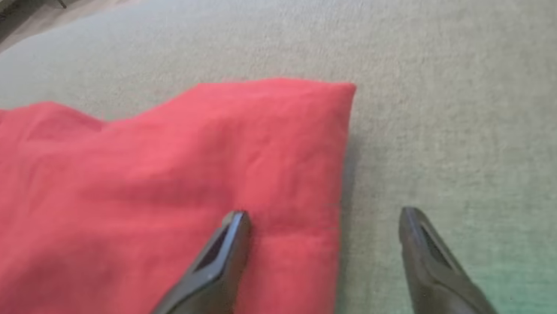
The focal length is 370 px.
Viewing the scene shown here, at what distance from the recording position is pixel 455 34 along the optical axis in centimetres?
16.3

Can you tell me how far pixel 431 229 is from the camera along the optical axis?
0.091 metres

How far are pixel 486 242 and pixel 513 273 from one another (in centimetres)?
1.1

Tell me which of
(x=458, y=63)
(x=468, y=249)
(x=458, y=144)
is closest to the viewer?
(x=468, y=249)

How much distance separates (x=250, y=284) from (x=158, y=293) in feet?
0.078

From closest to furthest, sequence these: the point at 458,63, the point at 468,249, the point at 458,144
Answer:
the point at 468,249 → the point at 458,144 → the point at 458,63

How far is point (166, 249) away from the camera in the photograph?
10.3 cm

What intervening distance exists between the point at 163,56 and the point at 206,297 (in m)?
0.215

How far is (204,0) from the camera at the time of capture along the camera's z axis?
1.045 feet

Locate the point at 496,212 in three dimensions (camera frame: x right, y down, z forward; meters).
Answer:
(0.066, 0.017, 0.104)

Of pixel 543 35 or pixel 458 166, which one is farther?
pixel 543 35

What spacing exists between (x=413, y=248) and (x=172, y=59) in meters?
0.212

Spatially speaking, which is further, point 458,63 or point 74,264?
point 458,63

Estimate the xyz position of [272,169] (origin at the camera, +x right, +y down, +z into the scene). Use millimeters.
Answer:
(-2, 4, 110)

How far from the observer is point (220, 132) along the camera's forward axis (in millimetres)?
117

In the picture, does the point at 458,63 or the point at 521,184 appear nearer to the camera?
the point at 521,184

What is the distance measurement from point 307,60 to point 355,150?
7.1 centimetres

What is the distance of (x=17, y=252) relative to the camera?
0.108 meters

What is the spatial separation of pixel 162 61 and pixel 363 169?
6.94 inches

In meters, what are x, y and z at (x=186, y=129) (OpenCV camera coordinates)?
(-0.028, -0.008, 0.120)

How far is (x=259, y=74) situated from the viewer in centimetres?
20.0

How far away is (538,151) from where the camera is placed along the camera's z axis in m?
0.111

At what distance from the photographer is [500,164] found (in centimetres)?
11.3
